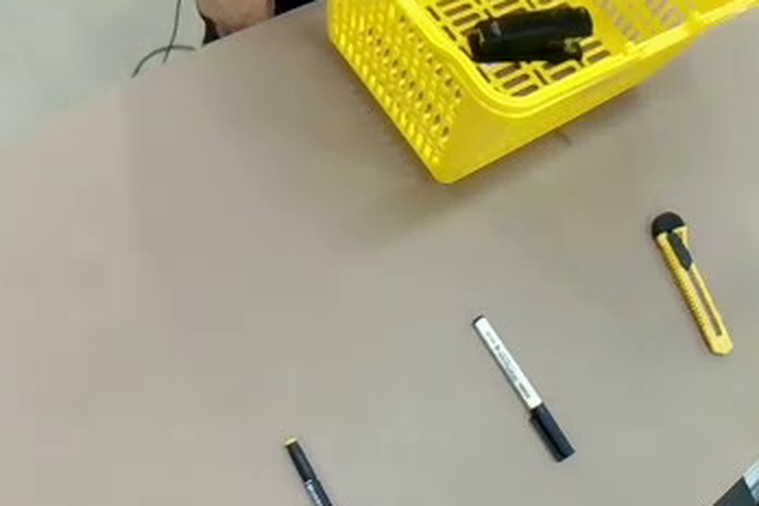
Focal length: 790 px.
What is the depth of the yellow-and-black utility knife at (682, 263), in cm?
74.8
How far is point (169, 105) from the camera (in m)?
0.636
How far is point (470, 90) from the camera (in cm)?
50.4
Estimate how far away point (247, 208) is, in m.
0.629
